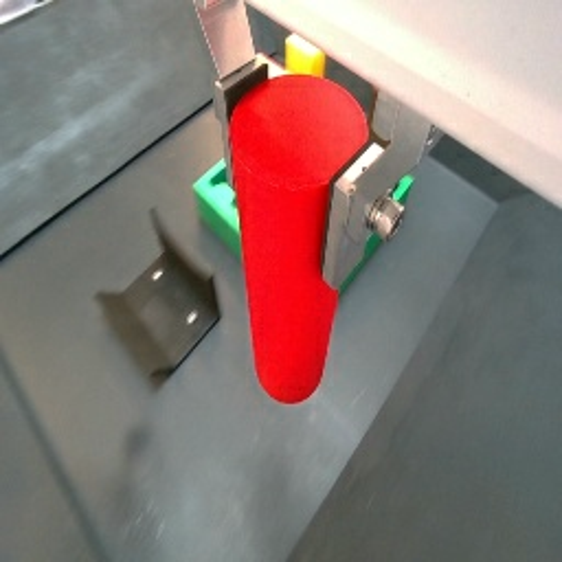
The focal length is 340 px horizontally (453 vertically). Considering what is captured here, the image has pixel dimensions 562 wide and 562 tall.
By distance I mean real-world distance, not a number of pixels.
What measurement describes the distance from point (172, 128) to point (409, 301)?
0.463 m

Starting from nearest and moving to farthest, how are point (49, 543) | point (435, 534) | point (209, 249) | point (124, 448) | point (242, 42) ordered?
point (242, 42)
point (435, 534)
point (49, 543)
point (124, 448)
point (209, 249)

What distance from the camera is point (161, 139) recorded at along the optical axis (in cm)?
61.6

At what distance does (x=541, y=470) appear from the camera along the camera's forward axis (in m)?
0.251

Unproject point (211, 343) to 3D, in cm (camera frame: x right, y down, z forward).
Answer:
(-8.1, 6.1, 44.3)

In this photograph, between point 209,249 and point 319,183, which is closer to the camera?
point 319,183

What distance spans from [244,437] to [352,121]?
12.91 inches

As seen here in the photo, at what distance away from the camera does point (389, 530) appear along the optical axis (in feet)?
0.951

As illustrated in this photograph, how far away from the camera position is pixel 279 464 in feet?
1.246

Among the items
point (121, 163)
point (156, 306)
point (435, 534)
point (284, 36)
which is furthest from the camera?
point (284, 36)

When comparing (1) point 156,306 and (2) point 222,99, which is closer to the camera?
(2) point 222,99

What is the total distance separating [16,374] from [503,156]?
20.70 inches

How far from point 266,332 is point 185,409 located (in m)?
0.265

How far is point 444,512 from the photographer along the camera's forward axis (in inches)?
10.73

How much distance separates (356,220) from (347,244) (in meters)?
0.012

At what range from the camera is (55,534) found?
1.069 ft

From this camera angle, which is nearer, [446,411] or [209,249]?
[446,411]

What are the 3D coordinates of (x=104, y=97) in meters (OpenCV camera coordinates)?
(-0.283, -0.228, 0.565)

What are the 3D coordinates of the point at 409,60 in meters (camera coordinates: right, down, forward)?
(0.029, -0.035, 0.072)

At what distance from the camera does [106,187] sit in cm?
56.6

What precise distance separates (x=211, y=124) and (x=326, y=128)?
1.834 feet

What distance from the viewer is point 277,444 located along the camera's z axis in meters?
0.389

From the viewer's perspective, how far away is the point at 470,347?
0.375m
